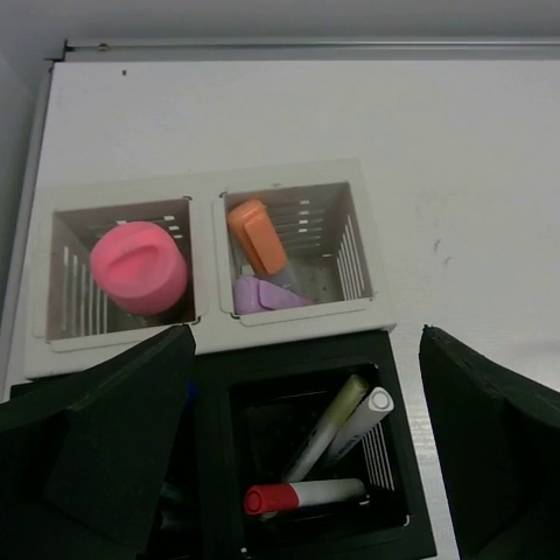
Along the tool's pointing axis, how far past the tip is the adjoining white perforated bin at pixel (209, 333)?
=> I'd say 4.7 cm.
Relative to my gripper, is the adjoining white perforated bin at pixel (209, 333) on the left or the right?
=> Going by the photo, left.
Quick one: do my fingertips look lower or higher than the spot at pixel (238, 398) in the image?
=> In the image, the fingertips appear higher than the spot at pixel (238, 398).
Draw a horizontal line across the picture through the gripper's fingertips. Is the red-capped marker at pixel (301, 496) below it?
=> Yes.
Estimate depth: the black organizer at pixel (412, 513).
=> Maybe 20.8 cm.
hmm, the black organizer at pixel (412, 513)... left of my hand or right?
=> Right, judging by the image.
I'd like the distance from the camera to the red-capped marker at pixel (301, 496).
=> It's about 22.8 cm away.
